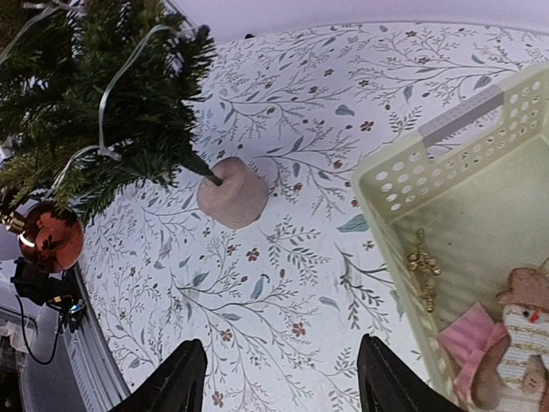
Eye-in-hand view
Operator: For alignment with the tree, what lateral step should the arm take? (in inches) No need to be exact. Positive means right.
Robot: -6
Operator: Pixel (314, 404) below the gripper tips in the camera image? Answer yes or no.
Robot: yes
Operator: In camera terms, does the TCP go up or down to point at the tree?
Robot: up
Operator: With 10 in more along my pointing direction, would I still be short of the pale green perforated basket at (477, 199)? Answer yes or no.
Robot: no
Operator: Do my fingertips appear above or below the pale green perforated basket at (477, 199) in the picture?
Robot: below
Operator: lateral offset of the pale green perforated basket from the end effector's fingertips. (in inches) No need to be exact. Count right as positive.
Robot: 7
